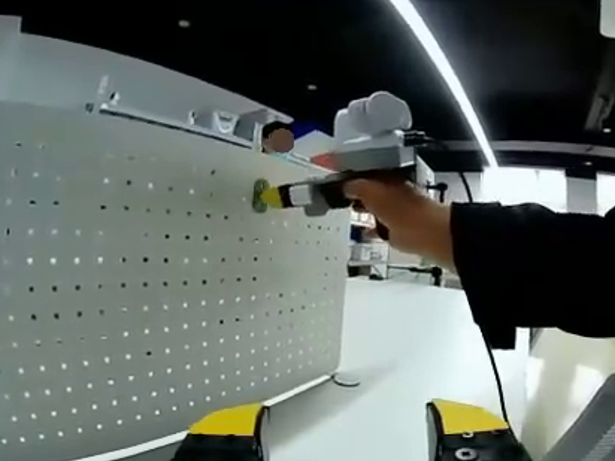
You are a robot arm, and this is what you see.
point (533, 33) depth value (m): 1.877
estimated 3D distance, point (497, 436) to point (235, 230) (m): 0.359
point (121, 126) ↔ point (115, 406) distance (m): 0.292
